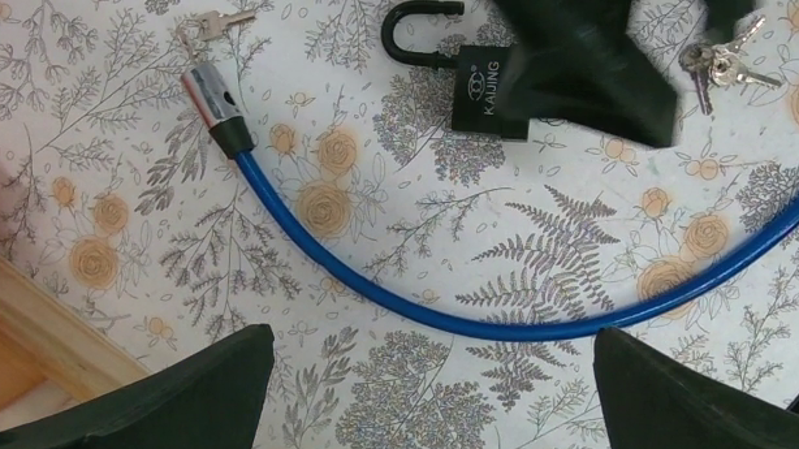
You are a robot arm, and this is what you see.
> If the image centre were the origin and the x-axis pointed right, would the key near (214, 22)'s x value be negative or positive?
negative
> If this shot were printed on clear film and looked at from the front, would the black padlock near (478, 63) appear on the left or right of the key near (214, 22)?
right
